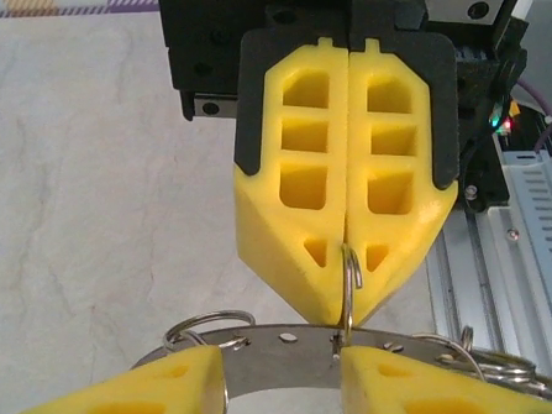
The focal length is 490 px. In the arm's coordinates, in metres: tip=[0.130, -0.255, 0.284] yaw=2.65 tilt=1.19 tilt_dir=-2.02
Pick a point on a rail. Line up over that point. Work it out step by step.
Rail: at (532, 247)
Where the gripper would land: below the image
Error right in the image ≈ 0.189 m
Error up in the image ≈ 0.199 m
Image right, in the arm's axes = (cos(yaw), sin(yaw)) = (cos(2.65), sin(2.65)) = (-0.882, 0.472)
Image up, in the arm's axes = (-sin(yaw), cos(yaw)) = (-0.472, -0.882)
Move = error right × image right + error up × image up = 0.189 × (-0.882, 0.472) + 0.199 × (-0.472, -0.882) = (-0.261, -0.086) m
New position = tip + move = (0.130, -0.255) + (-0.261, -0.086) = (-0.131, -0.341) m
Length of the move = √((-0.261)² + (-0.086)²) = 0.275 m
Lined up already (within 0.02 m)? 0.275 ≥ 0.02, so no
